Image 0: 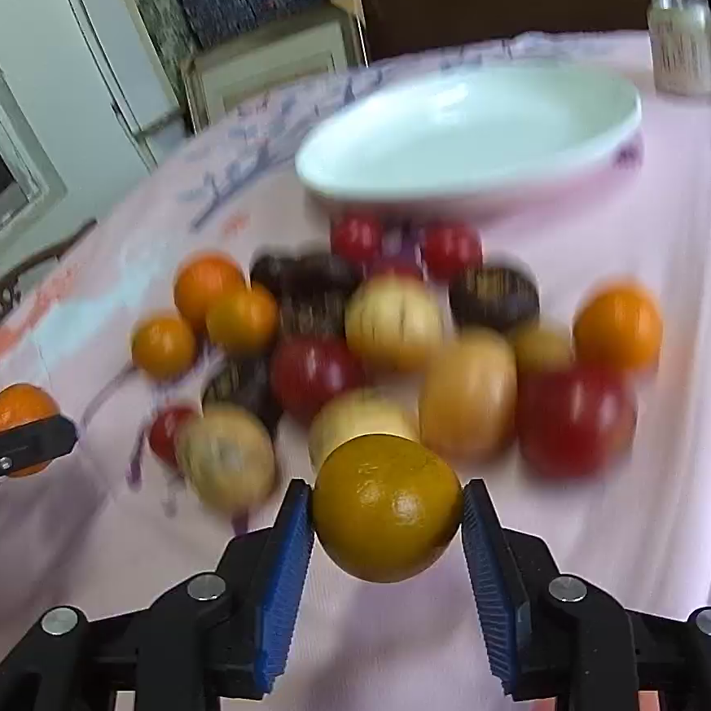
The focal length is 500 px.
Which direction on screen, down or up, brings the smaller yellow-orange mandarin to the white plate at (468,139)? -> up
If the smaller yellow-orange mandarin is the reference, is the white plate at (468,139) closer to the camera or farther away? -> farther
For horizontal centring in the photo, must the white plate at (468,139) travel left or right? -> left
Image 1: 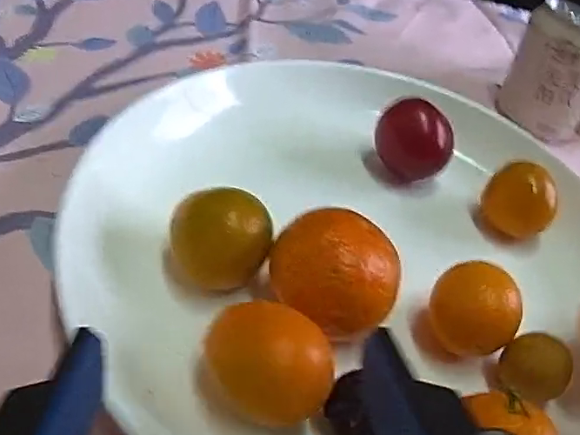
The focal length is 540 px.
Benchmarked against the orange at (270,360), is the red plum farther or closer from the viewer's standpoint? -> farther
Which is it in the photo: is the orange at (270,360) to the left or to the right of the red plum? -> left
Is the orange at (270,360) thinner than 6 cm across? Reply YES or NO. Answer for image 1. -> YES
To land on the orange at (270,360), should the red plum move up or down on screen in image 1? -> down
